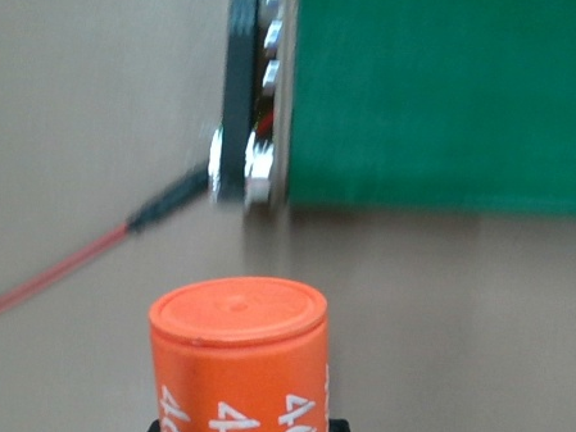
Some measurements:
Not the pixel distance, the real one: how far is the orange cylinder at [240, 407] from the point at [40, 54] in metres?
0.207
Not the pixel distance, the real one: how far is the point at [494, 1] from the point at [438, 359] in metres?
0.164
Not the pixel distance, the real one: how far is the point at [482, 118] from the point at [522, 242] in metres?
0.099
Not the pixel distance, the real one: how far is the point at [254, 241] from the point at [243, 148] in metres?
0.075
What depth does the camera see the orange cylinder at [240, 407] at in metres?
0.108
